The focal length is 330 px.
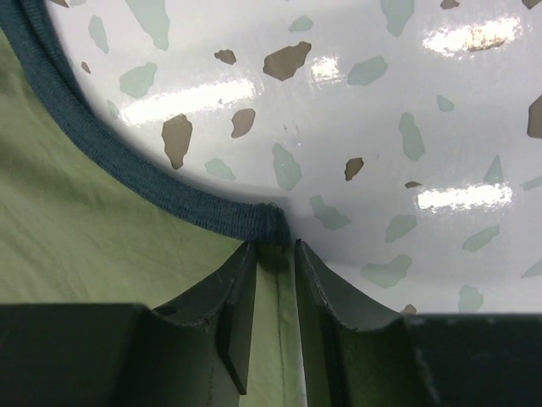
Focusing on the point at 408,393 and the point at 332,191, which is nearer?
the point at 408,393

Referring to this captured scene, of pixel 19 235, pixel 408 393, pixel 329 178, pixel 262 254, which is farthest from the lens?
pixel 19 235

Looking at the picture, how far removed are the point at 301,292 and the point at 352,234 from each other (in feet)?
0.122

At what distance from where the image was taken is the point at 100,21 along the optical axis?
134mm

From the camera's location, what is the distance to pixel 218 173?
0.482 feet

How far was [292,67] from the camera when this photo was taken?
123 mm

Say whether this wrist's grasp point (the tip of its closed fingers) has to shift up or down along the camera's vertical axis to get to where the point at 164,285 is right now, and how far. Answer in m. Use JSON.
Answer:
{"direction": "down", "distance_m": 0.023}

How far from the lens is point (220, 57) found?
5.04 inches

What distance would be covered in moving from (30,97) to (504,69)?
7.70 inches

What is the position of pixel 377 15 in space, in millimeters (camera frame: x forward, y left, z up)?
(110, -33, 64)

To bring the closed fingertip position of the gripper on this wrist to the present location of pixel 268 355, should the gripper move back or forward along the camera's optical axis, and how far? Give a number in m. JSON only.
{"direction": "forward", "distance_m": 0.031}

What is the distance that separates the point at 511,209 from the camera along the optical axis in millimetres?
122

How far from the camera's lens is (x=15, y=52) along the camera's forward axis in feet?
0.478

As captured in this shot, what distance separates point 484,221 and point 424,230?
0.071ft

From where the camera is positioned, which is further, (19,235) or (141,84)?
(19,235)

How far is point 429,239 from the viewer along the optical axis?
0.135 meters

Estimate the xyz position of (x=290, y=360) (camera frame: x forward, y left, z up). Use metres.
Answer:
(0.178, -0.007, -0.081)

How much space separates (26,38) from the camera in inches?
5.58

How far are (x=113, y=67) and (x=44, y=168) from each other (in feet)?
0.225

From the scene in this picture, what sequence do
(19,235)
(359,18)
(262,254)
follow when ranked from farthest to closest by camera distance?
1. (19,235)
2. (262,254)
3. (359,18)

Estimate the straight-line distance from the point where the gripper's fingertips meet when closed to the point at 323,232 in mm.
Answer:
23

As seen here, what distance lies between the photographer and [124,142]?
15.3 centimetres

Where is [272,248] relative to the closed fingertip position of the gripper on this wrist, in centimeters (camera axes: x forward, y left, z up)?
(0.5, 0.1, 0.0)

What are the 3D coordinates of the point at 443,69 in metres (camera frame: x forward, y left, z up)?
(0.111, -0.056, 0.047)

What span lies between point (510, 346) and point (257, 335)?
15.8cm

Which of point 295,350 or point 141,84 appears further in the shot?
point 295,350
